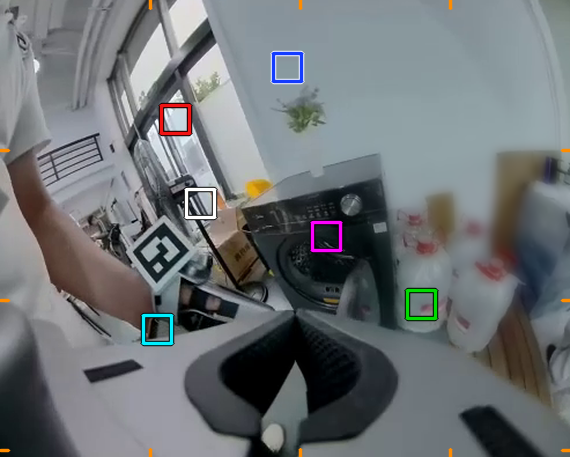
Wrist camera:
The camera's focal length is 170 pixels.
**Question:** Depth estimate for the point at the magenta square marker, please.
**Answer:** The point at the magenta square marker sits about 0.61 m away.

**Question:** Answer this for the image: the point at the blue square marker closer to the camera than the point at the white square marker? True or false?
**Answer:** true

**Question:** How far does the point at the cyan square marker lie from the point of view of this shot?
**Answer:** 0.17 m from the camera.

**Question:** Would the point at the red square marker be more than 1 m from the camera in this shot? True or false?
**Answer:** true

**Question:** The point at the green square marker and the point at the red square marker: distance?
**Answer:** Just about 3.29 m.

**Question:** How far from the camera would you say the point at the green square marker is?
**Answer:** I'd say 0.60 m.

